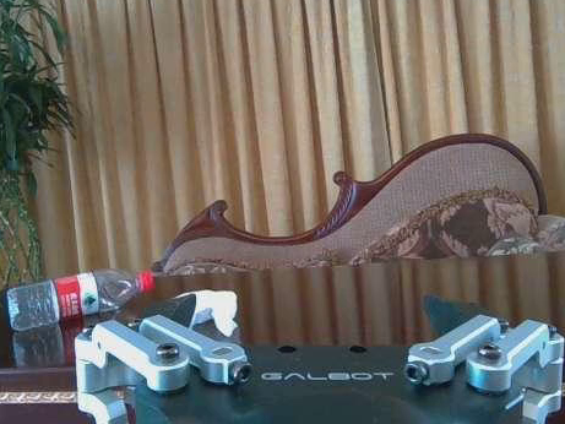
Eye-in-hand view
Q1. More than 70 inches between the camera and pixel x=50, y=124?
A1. Yes

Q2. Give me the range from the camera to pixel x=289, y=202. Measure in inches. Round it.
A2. 103

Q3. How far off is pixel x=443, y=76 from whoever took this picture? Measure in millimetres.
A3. 2454

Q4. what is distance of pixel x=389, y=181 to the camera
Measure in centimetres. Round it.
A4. 202

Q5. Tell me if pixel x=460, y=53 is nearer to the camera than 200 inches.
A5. Yes

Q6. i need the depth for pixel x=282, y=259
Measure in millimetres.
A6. 2064

